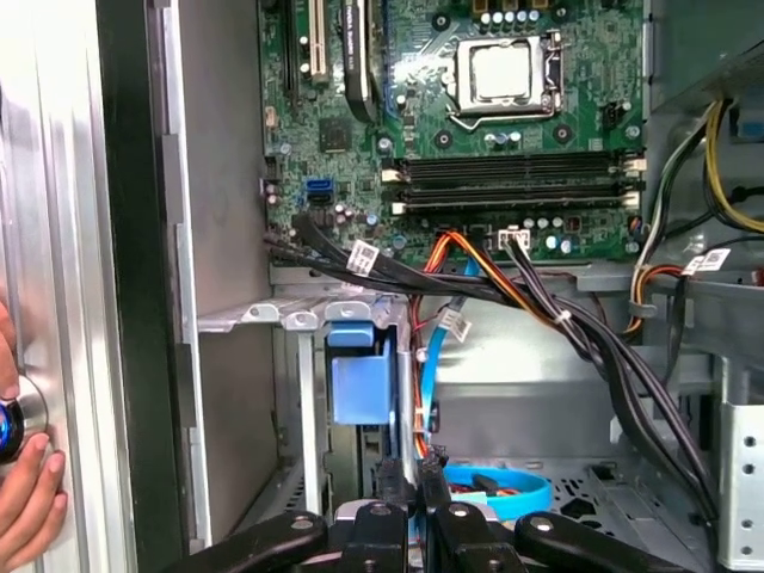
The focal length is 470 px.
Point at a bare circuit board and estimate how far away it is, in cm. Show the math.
Pixel: (484, 118)
Opposite edges: (265, 132), (641, 132)
Size in pixels = 641 - 265 = 376 px
Actual size ≈ 24.2 cm
Distance = focal length · actual size / size in pixels = 470 · 24.2 / 376 = 30.2 cm
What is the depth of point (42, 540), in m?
0.36
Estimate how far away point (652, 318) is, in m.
0.28
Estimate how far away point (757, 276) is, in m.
0.25
